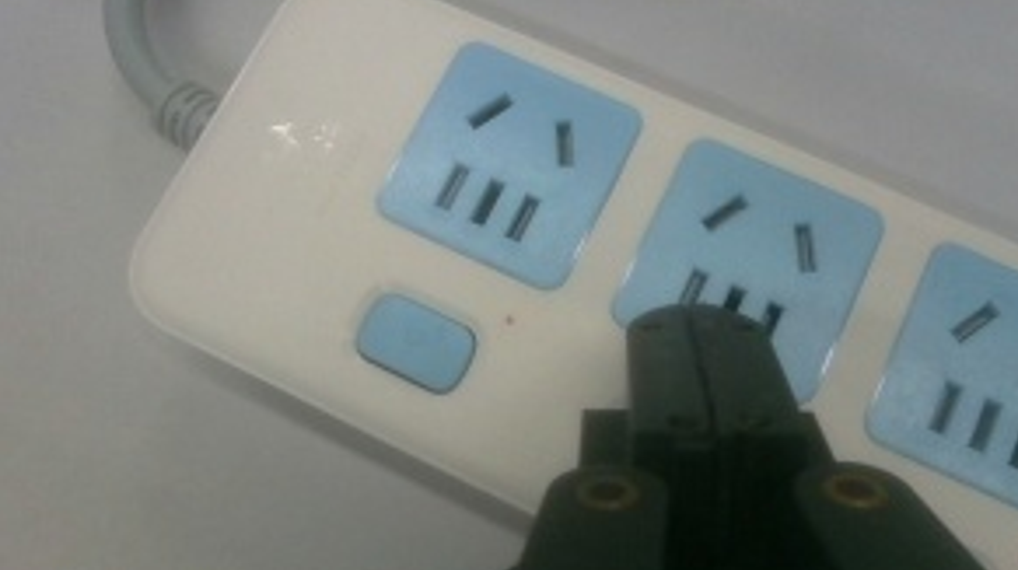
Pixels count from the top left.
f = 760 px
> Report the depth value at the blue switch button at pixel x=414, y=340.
It's about 11.7 cm away.
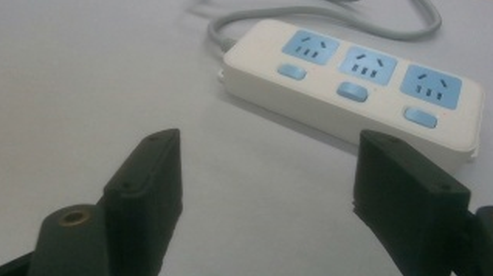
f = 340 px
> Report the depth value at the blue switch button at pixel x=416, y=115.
It's about 19.8 cm away.
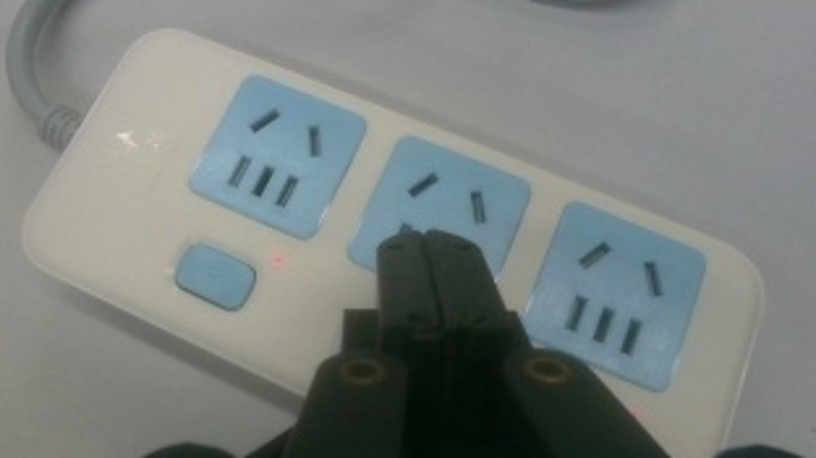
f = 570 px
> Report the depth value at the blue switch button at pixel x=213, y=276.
It's about 12.9 cm away.
